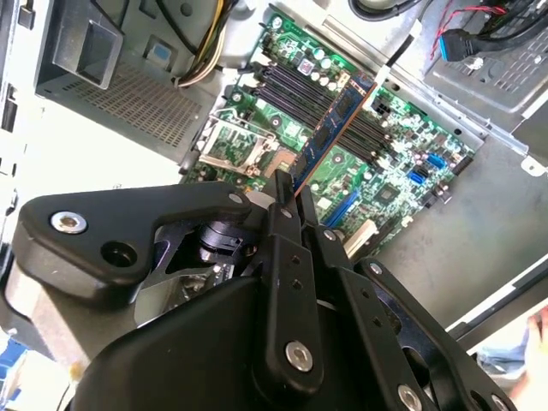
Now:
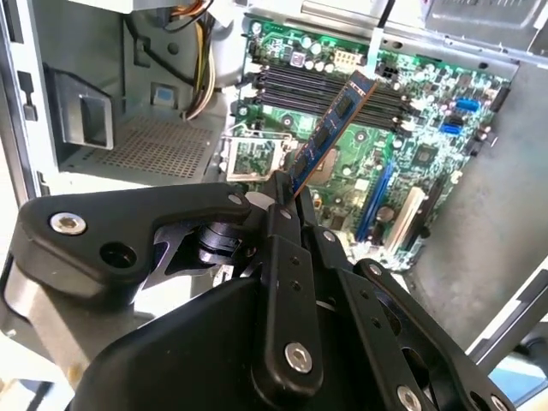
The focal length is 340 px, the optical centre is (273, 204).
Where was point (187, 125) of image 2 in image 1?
[177, 92]
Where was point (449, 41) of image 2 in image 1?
[438, 100]
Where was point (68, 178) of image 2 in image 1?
[42, 103]
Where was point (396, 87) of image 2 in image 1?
[383, 125]
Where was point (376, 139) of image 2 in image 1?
[350, 165]
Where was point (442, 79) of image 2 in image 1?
[423, 131]
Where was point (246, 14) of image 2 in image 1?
[270, 5]
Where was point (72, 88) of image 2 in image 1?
[84, 10]
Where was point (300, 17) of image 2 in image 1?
[319, 28]
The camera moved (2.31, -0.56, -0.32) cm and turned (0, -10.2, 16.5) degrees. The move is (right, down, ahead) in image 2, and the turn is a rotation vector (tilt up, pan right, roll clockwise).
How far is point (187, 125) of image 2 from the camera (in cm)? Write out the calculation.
Same point in image 1: (177, 92)
Lens distortion: small
With the camera's turn undone = (177, 92) rotated by (0, 10.2, -16.5) degrees = (213, 119)
Disparity in x = 213 - 187 = 26 px
Pixels from centre = 213 - 273 = -60 px
Depth = (focal length * move right - pixels from centre * move ahead) / disparity = (340 * 2.31 - (-60) * (-0.32)) / 26 = (785.4 - 19.2) / 26 = 766.2 / 26 = 29.5 cm
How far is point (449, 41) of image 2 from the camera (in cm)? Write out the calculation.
Same point in image 1: (438, 100)
Lens distortion: small
With the camera's turn undone = (438, 100) rotated by (0, 10.2, -16.5) degrees = (478, 33)
Disparity in x = 478 - 449 = 29 px
Pixels from centre = 478 - 273 = 205 px
Depth = (focal length * move right - pixels from centre * move ahead) / disparity = (340 * 2.31 - 205 * (-0.32)) / 29 = (785.4 - (-65.6)) / 29 = 851 / 29 = 29.3 cm
